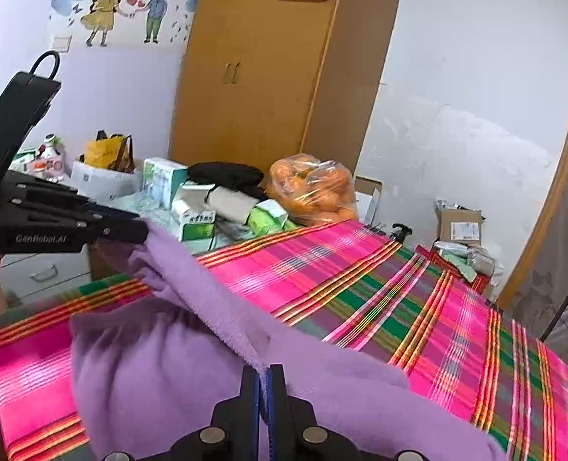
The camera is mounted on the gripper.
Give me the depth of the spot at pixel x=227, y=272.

I'd say 0.412 meters.

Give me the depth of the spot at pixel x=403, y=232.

I'd say 1.439 meters.

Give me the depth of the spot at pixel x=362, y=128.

I'd say 1.452 meters.

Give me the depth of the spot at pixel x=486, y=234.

I'd say 1.221 meters.

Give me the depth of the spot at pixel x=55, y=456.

I'd say 0.131 meters.

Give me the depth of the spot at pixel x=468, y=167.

I'd say 1.231 meters.

